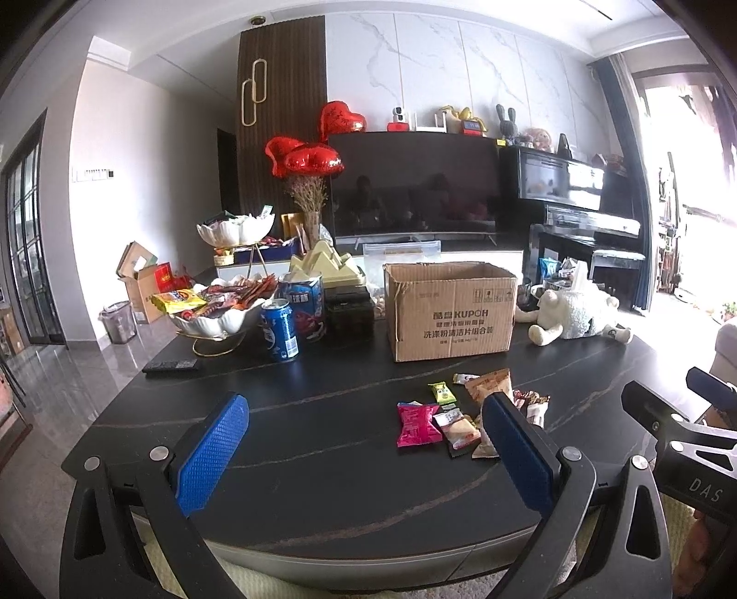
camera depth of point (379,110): 158 cm
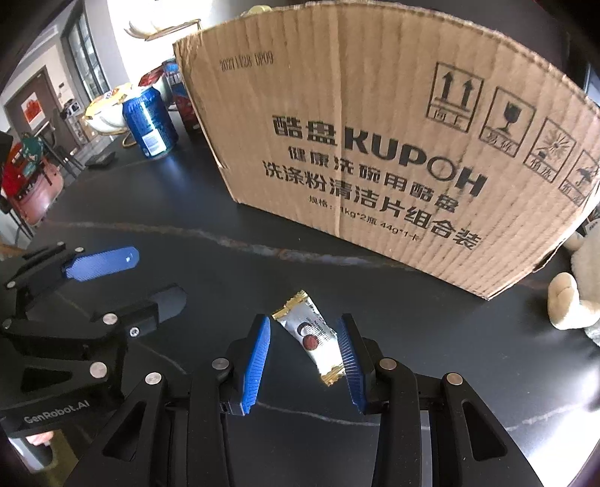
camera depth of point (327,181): 12 cm
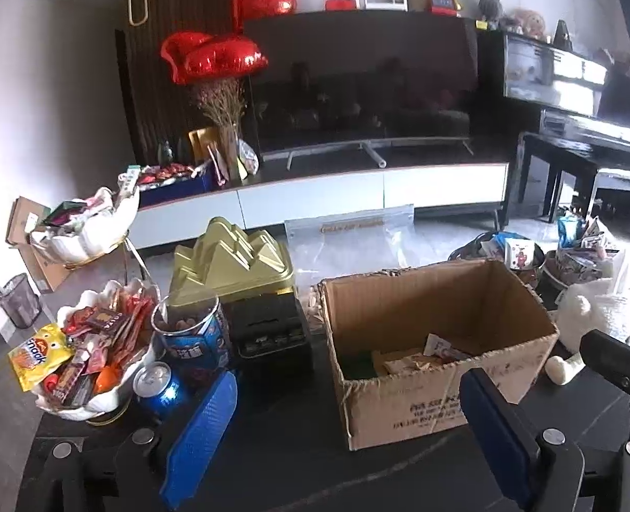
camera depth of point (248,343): 41 cm
